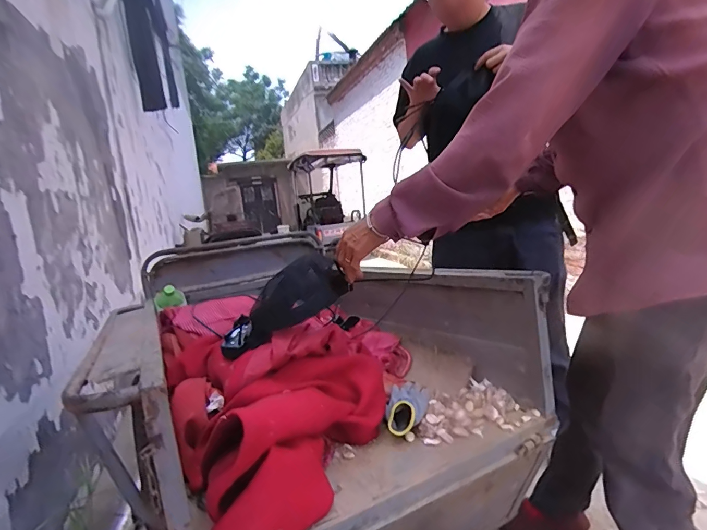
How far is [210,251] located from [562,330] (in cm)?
113.4

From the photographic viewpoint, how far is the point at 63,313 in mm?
1302

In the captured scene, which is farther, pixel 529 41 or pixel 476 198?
pixel 476 198

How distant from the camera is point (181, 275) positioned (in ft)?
4.40

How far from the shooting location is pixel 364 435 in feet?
2.52

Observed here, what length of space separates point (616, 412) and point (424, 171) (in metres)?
0.54

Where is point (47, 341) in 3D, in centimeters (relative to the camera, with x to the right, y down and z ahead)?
(-86.3, 21.5, 117.2)

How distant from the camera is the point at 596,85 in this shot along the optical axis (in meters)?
0.59

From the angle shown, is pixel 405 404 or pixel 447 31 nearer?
pixel 405 404

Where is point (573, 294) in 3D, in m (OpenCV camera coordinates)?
(0.410, 0.056, 0.774)

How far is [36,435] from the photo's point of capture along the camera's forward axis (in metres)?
1.05

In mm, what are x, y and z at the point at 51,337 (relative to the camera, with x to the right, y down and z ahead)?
(-870, 208, 1198)

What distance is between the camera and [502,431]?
0.74 meters

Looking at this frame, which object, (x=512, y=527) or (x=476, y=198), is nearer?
(x=476, y=198)

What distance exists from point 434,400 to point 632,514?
380 millimetres

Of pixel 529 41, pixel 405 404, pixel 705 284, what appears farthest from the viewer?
pixel 405 404

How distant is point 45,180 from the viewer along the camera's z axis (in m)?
1.21

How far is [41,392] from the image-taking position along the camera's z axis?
3.624 feet

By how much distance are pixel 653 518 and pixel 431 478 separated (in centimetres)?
42.4

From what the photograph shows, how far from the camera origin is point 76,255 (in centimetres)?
143.4

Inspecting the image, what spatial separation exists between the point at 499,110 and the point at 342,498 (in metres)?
0.61

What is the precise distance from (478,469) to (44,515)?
1007 millimetres

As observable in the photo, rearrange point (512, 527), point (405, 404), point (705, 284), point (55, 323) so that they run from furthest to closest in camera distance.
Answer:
point (55, 323) → point (512, 527) → point (405, 404) → point (705, 284)
